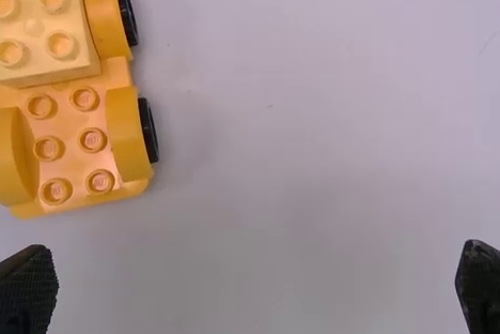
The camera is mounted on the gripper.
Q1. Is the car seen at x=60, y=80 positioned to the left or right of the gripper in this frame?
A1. left

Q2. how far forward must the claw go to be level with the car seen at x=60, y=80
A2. 7.1 centimetres

